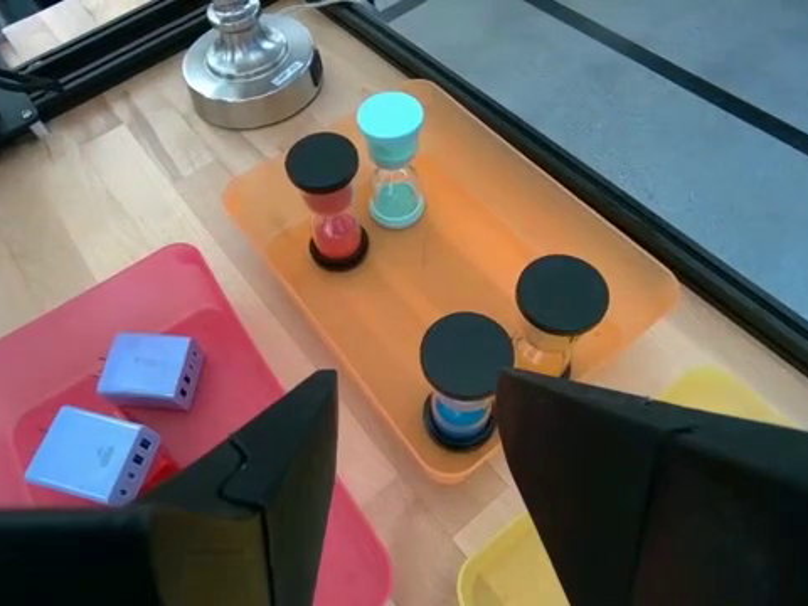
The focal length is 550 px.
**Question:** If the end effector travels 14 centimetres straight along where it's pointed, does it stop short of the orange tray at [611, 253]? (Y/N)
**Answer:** Y

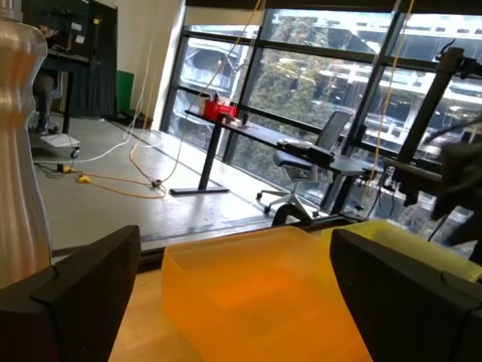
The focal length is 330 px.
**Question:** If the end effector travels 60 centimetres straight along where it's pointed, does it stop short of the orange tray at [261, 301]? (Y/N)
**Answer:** N

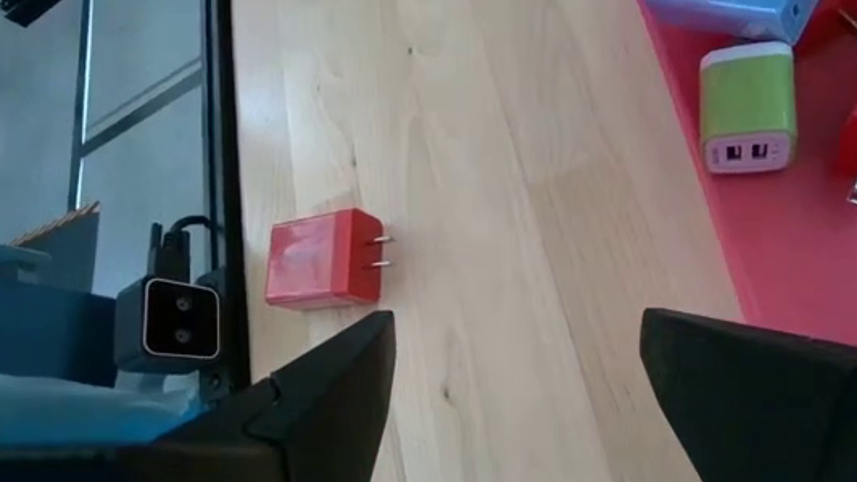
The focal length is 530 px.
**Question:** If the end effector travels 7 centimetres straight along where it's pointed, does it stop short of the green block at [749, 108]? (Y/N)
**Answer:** Y

